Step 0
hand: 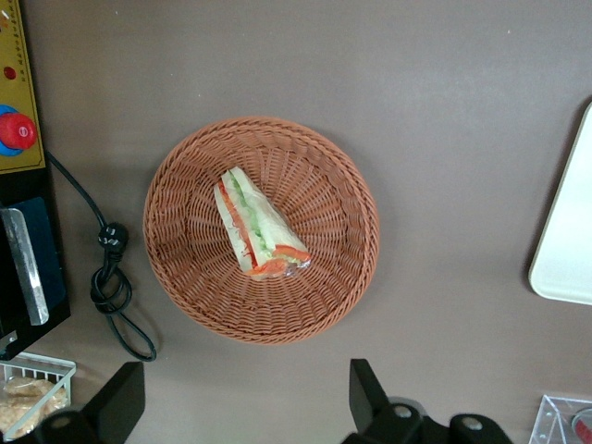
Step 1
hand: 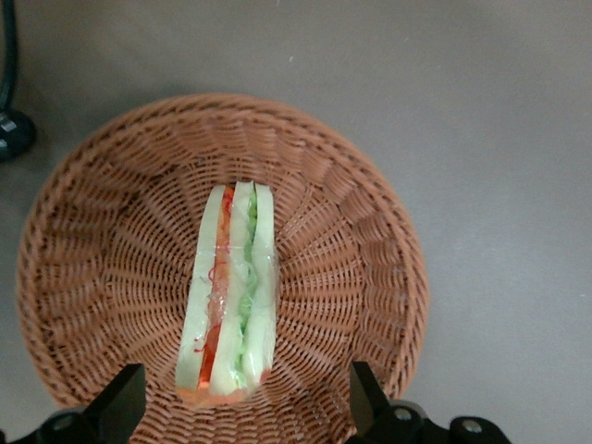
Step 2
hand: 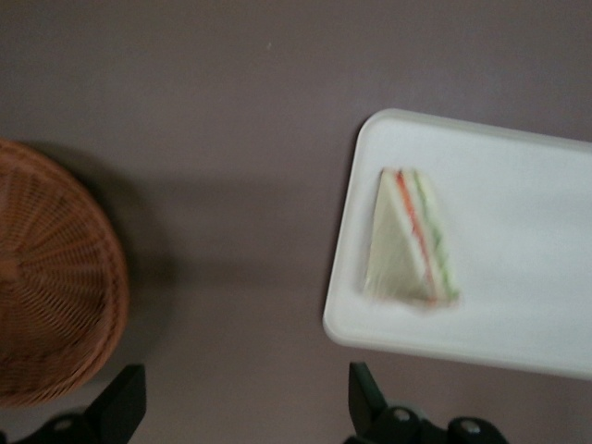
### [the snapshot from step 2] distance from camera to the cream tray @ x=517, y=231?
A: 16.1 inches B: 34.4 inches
A

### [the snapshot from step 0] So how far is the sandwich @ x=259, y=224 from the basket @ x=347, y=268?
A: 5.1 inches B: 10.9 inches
A

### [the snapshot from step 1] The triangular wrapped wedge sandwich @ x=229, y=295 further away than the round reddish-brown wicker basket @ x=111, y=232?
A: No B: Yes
A

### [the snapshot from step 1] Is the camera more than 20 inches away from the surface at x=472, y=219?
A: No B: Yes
A

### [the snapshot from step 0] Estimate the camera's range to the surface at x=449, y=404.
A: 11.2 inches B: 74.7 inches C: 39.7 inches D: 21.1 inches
D

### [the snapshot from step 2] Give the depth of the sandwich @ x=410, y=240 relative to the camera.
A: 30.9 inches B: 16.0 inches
B

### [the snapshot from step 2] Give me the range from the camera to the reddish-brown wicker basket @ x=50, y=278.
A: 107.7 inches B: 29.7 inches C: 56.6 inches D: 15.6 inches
D

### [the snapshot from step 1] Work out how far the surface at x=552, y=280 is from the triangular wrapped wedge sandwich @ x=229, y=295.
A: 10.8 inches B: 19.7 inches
A

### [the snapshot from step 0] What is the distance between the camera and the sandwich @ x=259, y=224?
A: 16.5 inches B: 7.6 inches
A

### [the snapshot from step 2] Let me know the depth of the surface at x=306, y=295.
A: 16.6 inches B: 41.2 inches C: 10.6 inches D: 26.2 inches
A

